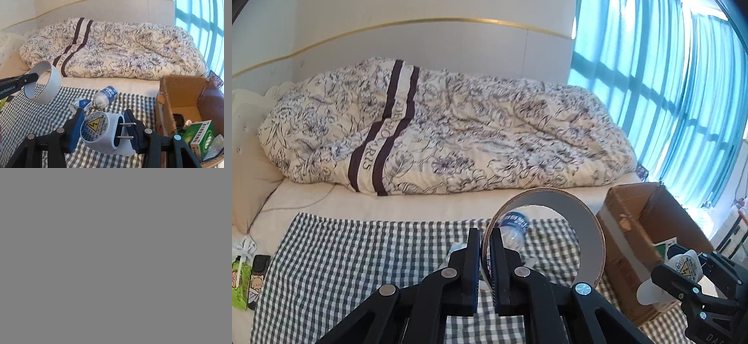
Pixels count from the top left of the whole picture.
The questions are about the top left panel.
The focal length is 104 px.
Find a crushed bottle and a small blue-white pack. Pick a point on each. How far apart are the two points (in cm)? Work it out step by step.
Crushed bottle: pixel (106, 96), depth: about 37.2 cm
Small blue-white pack: pixel (83, 103), depth: about 38.9 cm
Offset in the image plane: about 9.1 cm
Depth offset = 38.9 - 37.2 = 1.7 cm
Straight-line distance = sqrt(offset in the image plane^2 + depth offset^2) = sqrt(9.1^2 + 1.7^2) = 9.3 cm
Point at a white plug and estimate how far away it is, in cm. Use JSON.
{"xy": [103, 131], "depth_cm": 8.8}
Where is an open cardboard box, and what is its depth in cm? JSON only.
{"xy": [181, 89], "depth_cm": 27.3}
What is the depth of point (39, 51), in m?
0.744
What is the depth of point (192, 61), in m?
0.388
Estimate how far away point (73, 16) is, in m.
1.085
